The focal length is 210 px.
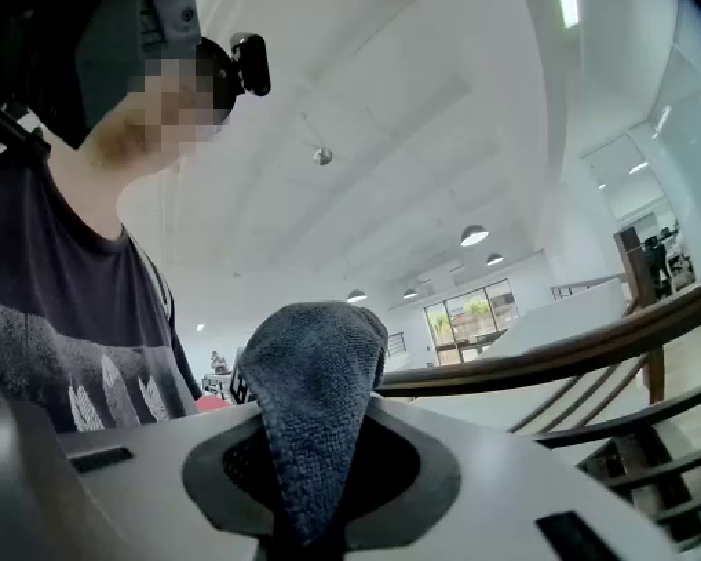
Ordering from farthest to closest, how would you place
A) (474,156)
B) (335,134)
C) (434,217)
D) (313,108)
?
(434,217) → (474,156) → (335,134) → (313,108)

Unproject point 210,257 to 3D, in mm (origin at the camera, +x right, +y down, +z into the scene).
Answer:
(-2992, -555, 3889)

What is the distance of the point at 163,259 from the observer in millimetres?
3449

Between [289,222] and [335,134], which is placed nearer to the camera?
[335,134]

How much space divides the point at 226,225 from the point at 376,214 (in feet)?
9.373

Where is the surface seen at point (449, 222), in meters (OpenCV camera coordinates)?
(2.348, -1.384, 4.693)

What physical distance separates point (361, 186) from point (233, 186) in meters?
2.049

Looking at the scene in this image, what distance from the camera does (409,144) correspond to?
112.03 inches

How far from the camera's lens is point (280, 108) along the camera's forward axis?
2.010m

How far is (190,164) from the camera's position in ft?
7.107

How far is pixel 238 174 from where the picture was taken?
8.512ft

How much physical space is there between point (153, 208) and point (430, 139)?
14.583 ft

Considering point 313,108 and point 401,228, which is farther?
point 401,228

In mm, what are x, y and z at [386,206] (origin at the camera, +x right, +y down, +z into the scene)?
(700, -1438, 3938)

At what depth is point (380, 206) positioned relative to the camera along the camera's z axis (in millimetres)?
3923

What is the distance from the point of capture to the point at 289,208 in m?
3.461

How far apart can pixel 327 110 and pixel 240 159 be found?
1291 millimetres

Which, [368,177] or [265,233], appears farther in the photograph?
[265,233]

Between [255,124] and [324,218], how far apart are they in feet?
6.697

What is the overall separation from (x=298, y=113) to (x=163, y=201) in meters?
2.408

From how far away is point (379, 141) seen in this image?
2739 mm

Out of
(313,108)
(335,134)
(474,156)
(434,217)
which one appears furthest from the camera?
(434,217)

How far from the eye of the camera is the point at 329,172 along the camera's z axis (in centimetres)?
303.8
